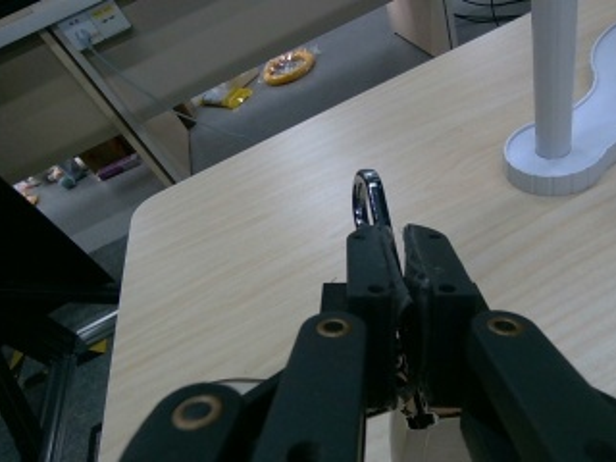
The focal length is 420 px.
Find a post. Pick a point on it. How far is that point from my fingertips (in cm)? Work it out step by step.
Where the fingertips would meet: at (395, 258), depth ~ 11.4 cm
Post: at (557, 77), depth ~ 21.8 cm
Forward = object depth - fingertip depth = 21.8 - 11.4 = 10.4 cm
Right of the fingertips ~ 9.4 cm
Down from the fingertips ~ -8.8 cm
Straight-line distance = sqrt(forward**2 + right**2 + down**2) = sqrt(10.4**2 + 9.4**2 + (-8.8)**2) = 16.6 cm
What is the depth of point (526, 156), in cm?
26.2
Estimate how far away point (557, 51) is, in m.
0.207
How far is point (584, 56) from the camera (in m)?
0.336
